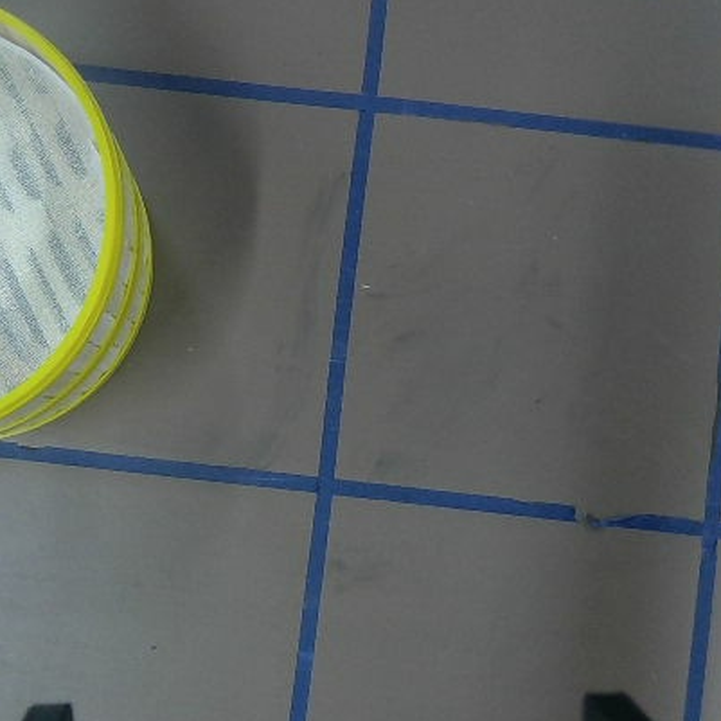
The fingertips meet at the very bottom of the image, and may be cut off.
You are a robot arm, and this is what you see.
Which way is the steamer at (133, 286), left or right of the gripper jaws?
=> Left.
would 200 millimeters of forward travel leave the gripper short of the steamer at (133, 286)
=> Yes.
